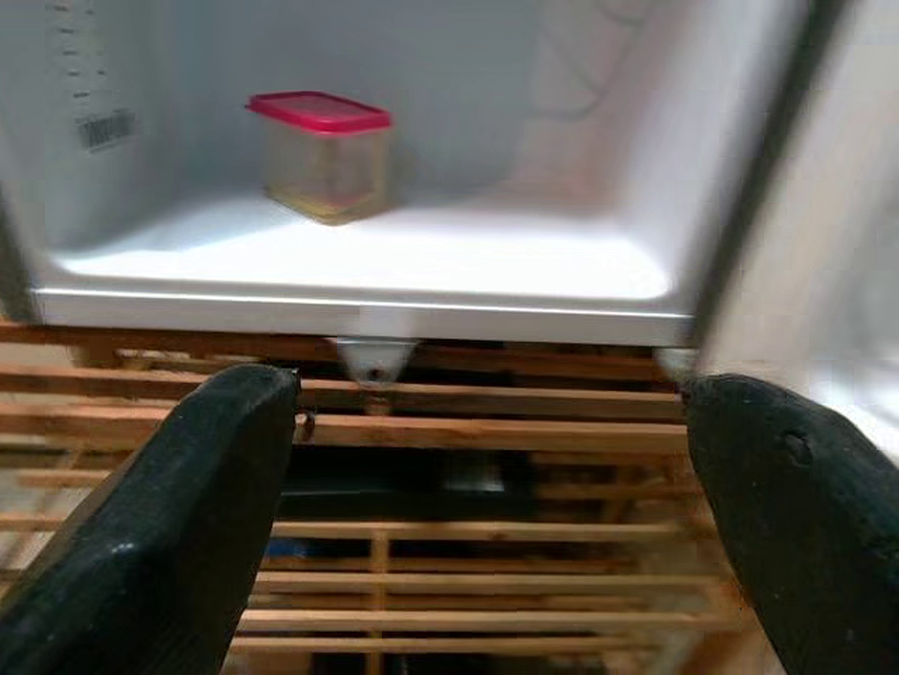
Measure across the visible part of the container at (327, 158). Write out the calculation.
True span: about 8.2 cm
Edges: (266, 158), (388, 158)
Span in the image = 388 - 266 = 122 px
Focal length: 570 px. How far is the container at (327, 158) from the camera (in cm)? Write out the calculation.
Depth = focal length * true span / span in the image = 570 * 8.2 / 122 = 38.3 cm
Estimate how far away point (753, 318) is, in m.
0.27
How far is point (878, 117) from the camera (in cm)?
21.1
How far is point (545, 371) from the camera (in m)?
0.34
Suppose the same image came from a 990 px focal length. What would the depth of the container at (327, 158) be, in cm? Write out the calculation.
Depth = focal length * true span / span in the image = 990 * 8.2 / 122 = 66.5 cm
